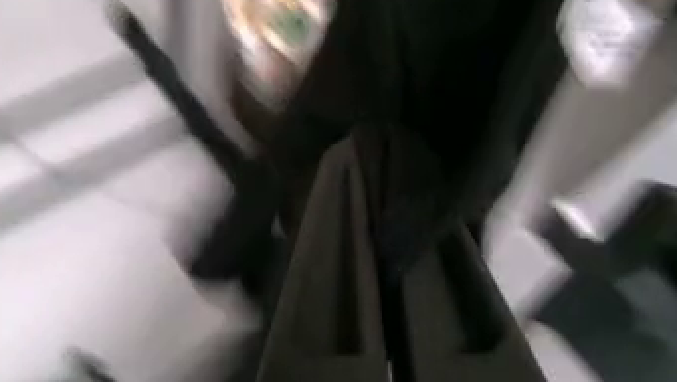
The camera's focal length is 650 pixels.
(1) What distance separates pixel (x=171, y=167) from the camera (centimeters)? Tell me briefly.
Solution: The depth is 103.9 centimeters.
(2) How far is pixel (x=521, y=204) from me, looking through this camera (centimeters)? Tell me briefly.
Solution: I'd estimate 115.1 centimeters.
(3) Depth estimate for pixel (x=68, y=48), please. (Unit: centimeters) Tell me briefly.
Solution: Close to 110.9 centimeters.
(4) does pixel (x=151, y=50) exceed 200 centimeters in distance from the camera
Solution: no
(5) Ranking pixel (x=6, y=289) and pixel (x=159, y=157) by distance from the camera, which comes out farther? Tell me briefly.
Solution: That would be pixel (x=159, y=157).
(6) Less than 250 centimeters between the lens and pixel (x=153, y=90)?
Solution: yes
